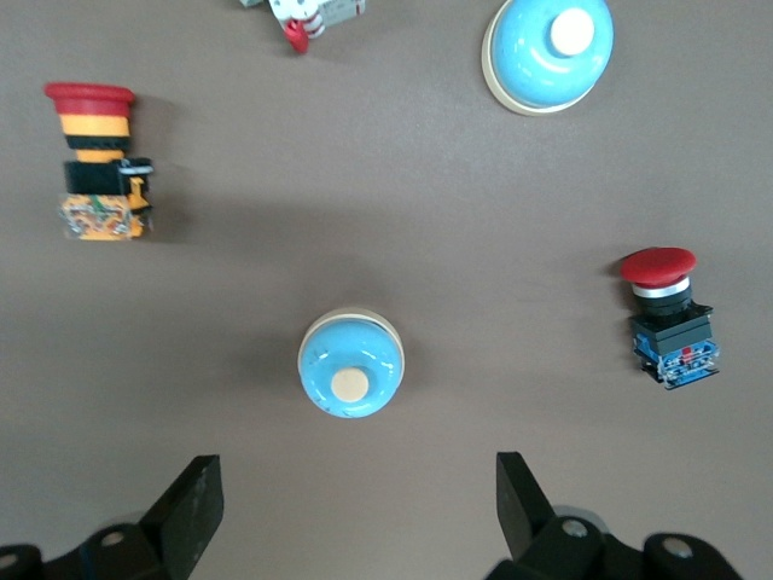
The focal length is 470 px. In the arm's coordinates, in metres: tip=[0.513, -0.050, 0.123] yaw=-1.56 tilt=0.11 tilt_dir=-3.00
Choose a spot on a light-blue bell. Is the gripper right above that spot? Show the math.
Light-blue bell: pixel (546, 53)
Going straight down, the gripper lands at: (364, 363)
Offset right in the image ≈ 0.090 m
Offset up in the image ≈ 0.155 m
Image right, in the arm's axes = (cos(yaw), sin(yaw)) = (cos(-1.56), sin(-1.56)) = (0.011, -1.000)
Image up, in the arm's axes = (-sin(yaw), cos(yaw)) = (1.000, 0.011)
Move = offset right × image right + offset up × image up = 0.090 × (0.011, -1.000) + 0.155 × (1.000, 0.011) = (0.156, -0.088) m
New position = tip + move = (0.513, -0.050) + (0.156, -0.088) = (0.669, -0.138) m
Length of the move = √(0.156² + (-0.088)²) = 0.179 m
Lined up (within 0.02 m)? 0.179 ≥ 0.02, so no
